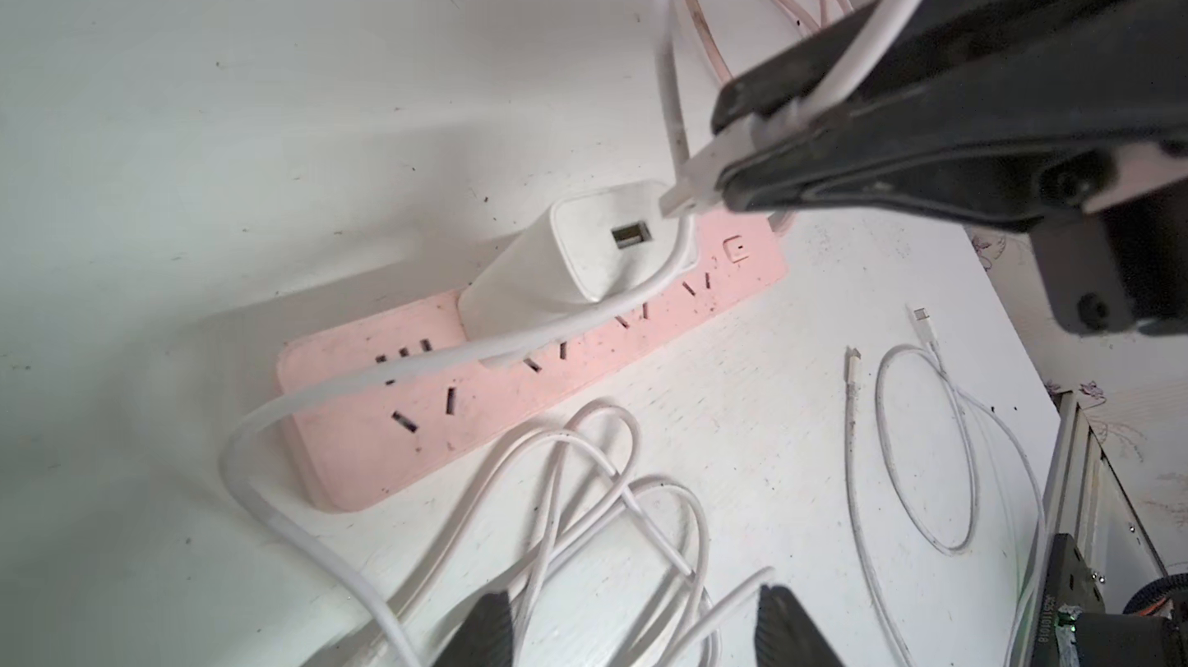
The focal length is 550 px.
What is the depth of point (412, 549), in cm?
16.5
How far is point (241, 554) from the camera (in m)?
0.140
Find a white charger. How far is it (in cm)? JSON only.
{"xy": [603, 236], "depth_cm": 13.4}
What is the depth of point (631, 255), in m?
0.138
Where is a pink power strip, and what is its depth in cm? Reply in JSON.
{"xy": [383, 435], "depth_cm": 14.5}
